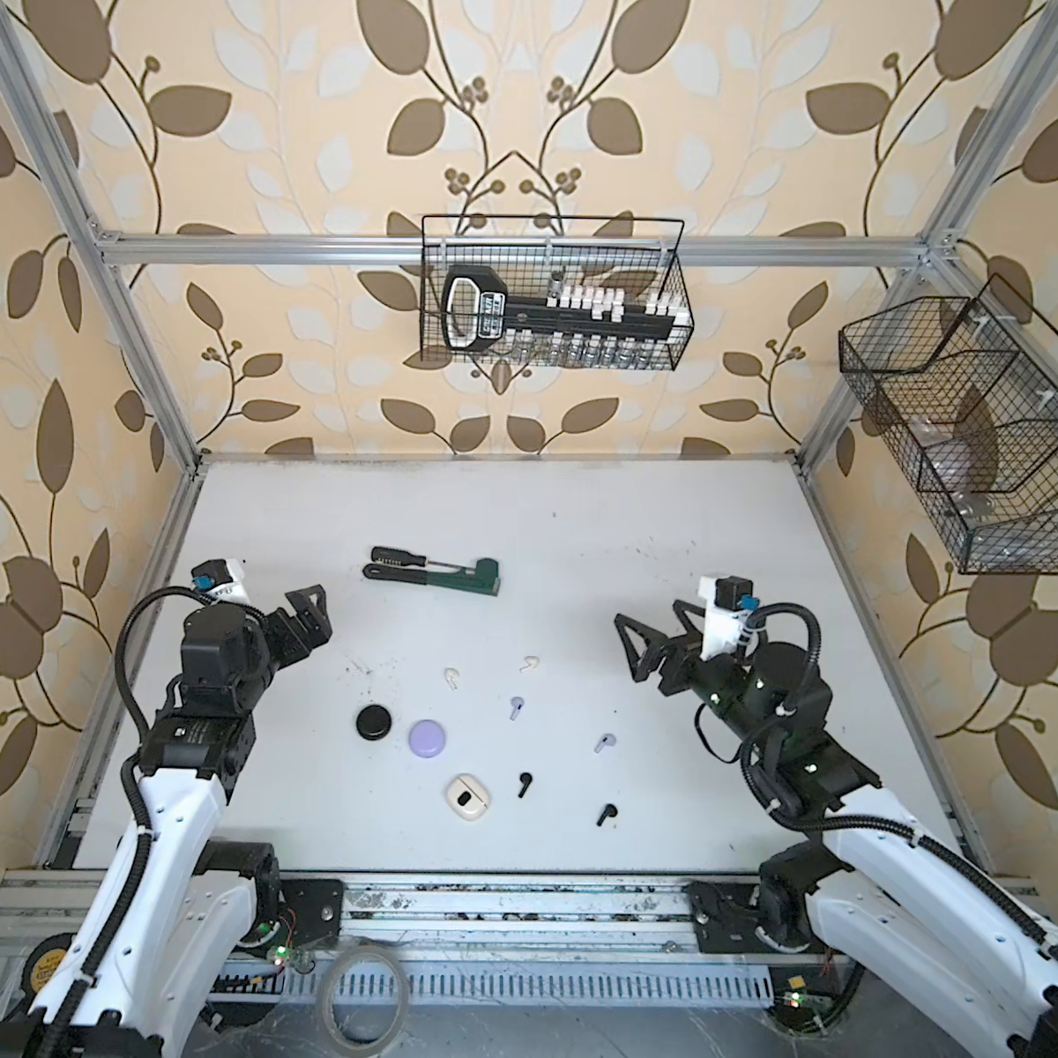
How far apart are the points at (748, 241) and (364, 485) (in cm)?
74.3
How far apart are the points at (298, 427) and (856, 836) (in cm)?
101.9
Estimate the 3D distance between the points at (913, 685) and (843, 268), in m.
0.64
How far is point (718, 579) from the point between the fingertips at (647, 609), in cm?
12.3
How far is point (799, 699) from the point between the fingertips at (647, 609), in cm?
23.4
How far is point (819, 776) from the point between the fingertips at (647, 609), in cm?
25.6
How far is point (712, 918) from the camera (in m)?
0.74
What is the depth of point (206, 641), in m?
0.58
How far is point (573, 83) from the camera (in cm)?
78.8
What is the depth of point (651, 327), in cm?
83.7
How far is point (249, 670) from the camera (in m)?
0.63
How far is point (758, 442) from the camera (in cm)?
123.8
